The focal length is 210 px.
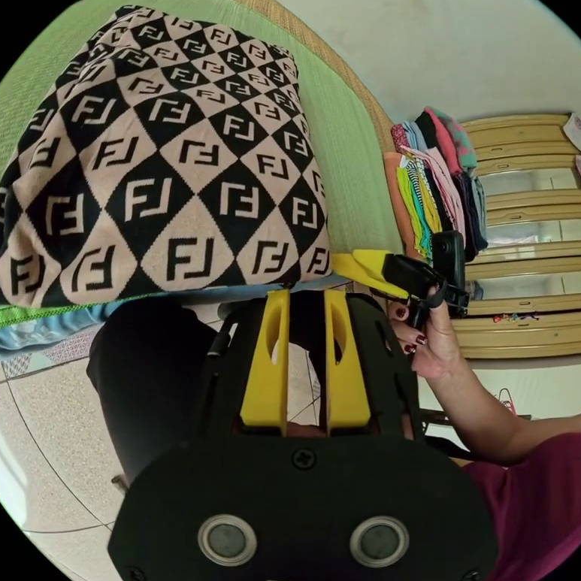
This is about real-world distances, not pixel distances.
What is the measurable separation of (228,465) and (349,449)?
3.4 cm

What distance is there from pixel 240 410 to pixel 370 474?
0.149ft

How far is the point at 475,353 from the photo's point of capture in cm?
133.5

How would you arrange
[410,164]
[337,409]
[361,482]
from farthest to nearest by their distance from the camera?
[410,164] → [337,409] → [361,482]

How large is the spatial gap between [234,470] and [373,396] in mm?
50

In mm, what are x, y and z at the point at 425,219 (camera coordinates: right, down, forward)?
(537, -289, 712)

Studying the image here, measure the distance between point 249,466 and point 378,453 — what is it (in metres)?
0.035

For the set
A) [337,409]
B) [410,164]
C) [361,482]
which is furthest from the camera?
[410,164]

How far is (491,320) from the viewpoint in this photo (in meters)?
1.190

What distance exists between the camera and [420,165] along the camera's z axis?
676 millimetres

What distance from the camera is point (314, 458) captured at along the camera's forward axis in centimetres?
4.5

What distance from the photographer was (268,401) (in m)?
0.066

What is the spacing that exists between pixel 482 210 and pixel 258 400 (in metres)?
1.459

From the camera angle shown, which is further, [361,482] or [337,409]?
[337,409]

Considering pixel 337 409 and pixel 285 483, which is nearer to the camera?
pixel 285 483

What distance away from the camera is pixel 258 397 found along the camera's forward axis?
6.7cm

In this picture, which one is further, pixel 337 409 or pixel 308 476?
pixel 337 409

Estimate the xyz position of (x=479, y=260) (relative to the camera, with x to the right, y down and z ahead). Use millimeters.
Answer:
(1508, -258, 1255)

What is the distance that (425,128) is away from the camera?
0.932 m

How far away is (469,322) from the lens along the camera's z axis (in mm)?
1323

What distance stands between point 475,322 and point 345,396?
6.335ft

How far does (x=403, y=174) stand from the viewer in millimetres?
730

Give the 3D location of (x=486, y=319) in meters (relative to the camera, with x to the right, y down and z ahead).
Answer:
(1.561, 0.215, 1.216)
